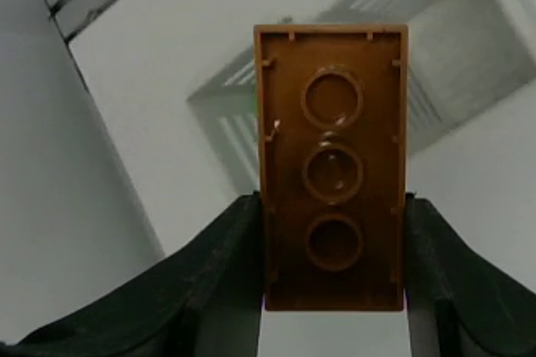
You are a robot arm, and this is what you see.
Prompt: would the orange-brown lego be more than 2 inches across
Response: No

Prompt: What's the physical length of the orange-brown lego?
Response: About 2.4 inches

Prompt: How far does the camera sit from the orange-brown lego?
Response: About 5.3 inches

